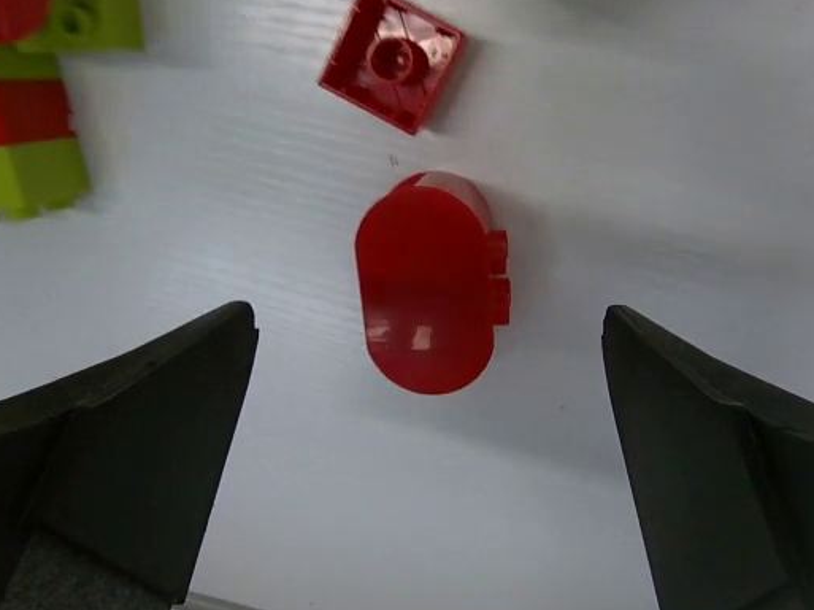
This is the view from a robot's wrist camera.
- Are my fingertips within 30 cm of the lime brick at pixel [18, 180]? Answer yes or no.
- Yes
